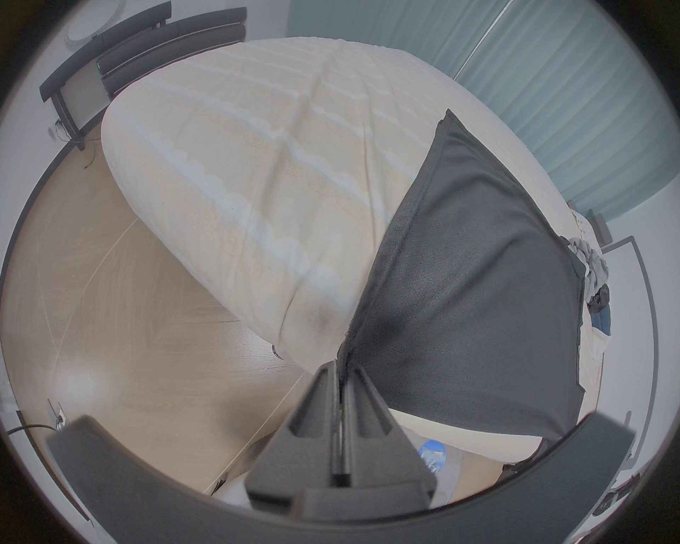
Depth-wise, of the spot at pixel <421, 109> and the spot at pixel <319, 146>, the nearer is the spot at pixel <319, 146>.
When the spot at pixel <470, 250> and the spot at pixel <299, 292> are compared by camera distance, the farther is the spot at pixel <470, 250>.
Measured from the camera, the spot at pixel <449, 391> is 11.9 centimetres away.
